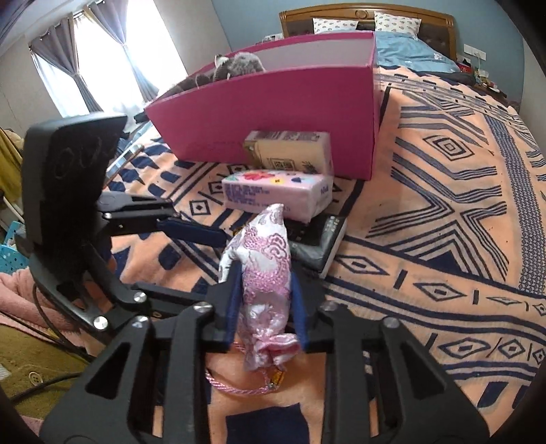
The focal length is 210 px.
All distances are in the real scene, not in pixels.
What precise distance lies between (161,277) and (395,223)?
0.702ft

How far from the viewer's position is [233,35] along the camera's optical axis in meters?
2.097

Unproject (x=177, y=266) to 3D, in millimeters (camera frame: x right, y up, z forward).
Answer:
(-83, -49, 184)

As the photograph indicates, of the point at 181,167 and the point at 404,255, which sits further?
the point at 181,167

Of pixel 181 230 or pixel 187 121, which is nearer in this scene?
pixel 181 230

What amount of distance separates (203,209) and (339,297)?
0.163m

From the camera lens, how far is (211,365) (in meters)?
0.115

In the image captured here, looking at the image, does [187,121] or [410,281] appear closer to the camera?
[410,281]

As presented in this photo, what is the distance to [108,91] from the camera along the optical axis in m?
1.574

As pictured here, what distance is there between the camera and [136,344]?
0.052 m

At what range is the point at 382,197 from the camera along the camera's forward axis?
0.523 ft

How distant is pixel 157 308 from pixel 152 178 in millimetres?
271

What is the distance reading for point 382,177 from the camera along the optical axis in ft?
0.565

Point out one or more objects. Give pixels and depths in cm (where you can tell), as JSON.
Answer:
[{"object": "matt pink cardboard box", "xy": [279, 113], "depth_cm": 16.1}, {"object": "wooden headboard", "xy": [368, 13]}, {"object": "smooth twisted cord", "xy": [235, 390]}, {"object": "bed", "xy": [443, 177], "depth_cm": 14.6}, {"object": "shiny brocade pouch", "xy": [263, 273], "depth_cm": 10.1}, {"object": "fuzzy woven blanket", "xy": [443, 239], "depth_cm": 11.8}]

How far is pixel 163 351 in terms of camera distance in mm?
63

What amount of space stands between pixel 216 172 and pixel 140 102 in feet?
8.540

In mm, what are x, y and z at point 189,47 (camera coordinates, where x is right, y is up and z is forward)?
(-966, 2146, 1941)

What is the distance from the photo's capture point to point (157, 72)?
1.911 meters
